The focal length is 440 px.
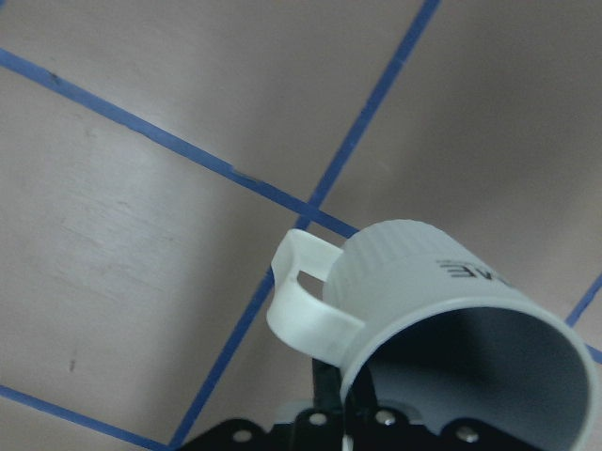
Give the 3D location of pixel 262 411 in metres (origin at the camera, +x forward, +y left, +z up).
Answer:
(0.363, 0.034, -0.153)

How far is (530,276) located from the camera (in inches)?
13.68

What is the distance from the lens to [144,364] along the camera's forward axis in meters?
0.34

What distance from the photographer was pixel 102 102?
0.29m

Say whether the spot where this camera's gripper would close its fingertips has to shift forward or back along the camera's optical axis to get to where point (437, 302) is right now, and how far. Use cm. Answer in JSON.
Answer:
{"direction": "back", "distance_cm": 2.8}

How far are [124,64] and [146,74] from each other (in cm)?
1.5

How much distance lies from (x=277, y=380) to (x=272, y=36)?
0.26m

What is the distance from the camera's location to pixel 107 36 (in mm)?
278

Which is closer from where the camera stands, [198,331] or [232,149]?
[232,149]

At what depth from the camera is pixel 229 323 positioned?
33.9 cm

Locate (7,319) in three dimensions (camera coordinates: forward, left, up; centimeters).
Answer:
(32.4, 22.0, -6.9)

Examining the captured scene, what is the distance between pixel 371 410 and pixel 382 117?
22.8 cm

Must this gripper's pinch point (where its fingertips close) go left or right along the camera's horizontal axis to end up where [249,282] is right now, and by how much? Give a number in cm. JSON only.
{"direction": "left", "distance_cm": 5.3}

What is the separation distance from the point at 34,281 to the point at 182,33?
0.677ft

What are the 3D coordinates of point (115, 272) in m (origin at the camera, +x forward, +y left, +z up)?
(0.321, 0.138, -0.034)

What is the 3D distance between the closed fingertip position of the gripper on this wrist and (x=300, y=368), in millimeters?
203

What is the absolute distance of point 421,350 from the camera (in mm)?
223

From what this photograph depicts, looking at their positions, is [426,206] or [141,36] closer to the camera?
[141,36]

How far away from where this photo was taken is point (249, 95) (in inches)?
11.58

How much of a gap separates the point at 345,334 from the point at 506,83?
0.812 ft

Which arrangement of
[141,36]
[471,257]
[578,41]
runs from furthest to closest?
[578,41] > [141,36] > [471,257]

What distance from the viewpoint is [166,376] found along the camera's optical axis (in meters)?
0.35

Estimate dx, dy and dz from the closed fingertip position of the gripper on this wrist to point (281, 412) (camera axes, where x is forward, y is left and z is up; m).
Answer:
(-0.037, 0.019, 0.005)

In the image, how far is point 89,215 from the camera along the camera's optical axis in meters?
0.31

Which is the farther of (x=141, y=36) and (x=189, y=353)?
(x=189, y=353)

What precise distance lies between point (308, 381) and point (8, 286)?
239mm

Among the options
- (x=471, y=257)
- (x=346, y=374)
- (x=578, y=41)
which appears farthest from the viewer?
(x=578, y=41)
